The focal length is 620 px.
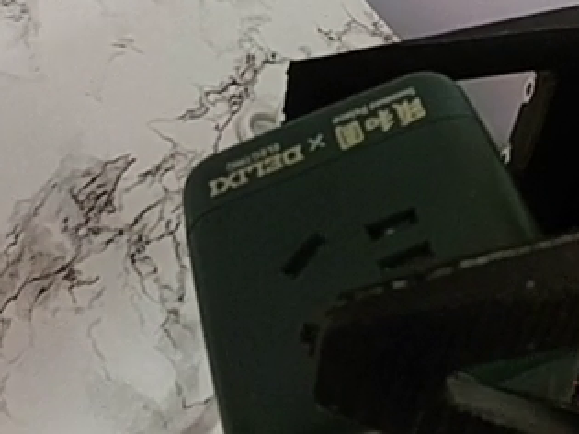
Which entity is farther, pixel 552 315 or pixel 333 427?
pixel 333 427

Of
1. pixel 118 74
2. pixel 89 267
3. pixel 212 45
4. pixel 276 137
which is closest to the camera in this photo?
pixel 276 137

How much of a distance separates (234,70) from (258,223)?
0.26m

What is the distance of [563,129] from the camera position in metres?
0.14

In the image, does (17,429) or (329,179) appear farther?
(17,429)

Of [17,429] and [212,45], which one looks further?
[212,45]

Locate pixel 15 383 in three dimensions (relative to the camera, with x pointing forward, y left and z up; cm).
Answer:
(20.0, 9.7, -5.7)

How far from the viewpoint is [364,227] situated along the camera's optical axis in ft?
0.31

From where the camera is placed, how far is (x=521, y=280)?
64 millimetres

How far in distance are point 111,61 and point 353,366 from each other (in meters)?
0.26

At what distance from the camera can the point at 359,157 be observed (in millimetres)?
100

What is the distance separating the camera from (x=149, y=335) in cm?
24.2

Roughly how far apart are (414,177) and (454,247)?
14 millimetres

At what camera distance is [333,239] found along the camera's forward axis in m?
0.09

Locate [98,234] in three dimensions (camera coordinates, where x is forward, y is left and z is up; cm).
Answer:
(24.8, 7.9, -0.8)

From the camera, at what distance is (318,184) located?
10.0 centimetres

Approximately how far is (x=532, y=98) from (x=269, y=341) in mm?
94

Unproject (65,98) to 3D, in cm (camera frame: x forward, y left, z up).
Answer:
(26.7, 10.3, 5.1)

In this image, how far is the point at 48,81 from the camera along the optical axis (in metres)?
0.26

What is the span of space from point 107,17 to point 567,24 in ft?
0.80

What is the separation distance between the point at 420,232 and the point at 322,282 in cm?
1.6

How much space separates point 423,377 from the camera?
69 mm

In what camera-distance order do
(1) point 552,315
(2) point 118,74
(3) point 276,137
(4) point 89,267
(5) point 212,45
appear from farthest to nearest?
(5) point 212,45 > (2) point 118,74 > (4) point 89,267 > (3) point 276,137 > (1) point 552,315
